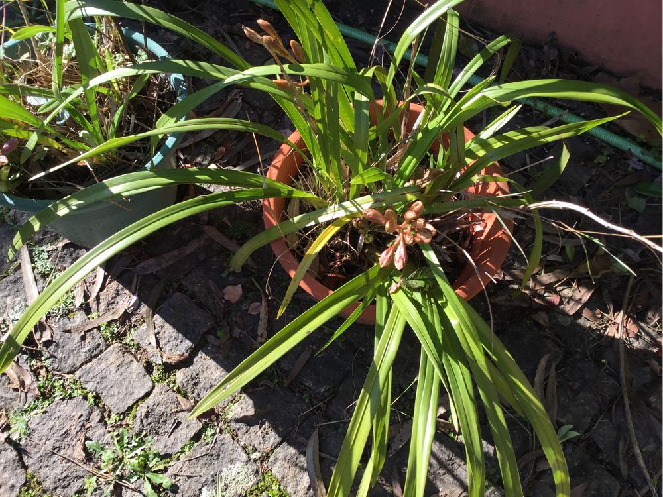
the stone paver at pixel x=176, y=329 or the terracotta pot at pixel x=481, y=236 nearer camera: the terracotta pot
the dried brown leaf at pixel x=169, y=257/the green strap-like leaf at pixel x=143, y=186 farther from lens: the dried brown leaf
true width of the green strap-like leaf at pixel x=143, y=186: 0.022 meters
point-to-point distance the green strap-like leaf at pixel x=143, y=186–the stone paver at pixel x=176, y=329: 0.356 meters
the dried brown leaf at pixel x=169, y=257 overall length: 0.131 meters
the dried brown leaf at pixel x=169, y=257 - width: 0.021 meters
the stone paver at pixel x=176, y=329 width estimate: 0.112 meters
